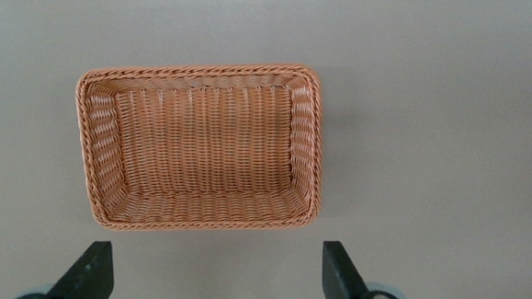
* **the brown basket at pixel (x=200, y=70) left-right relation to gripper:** left
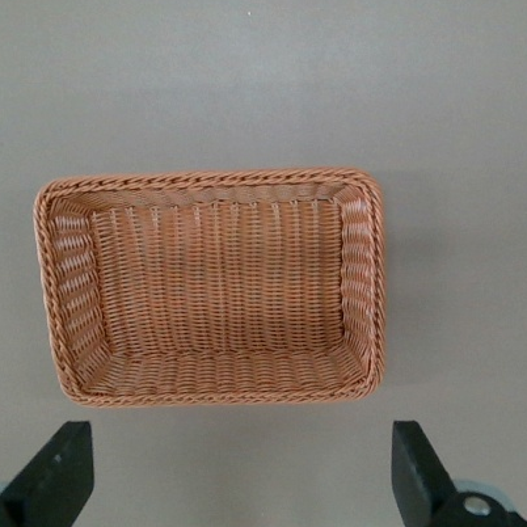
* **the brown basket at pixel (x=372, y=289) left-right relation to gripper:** right
